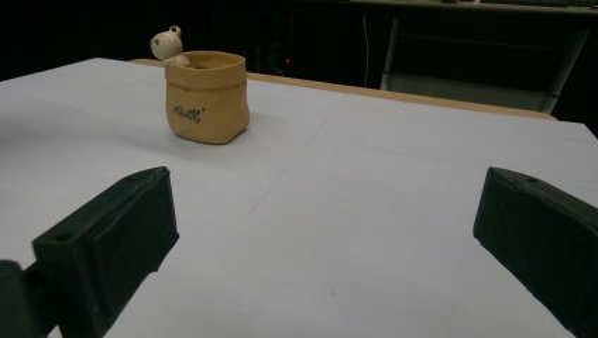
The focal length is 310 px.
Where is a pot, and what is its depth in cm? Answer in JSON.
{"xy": [206, 96], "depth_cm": 28.2}
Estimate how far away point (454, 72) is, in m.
1.567
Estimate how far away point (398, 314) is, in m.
0.159
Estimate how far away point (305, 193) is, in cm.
24.5
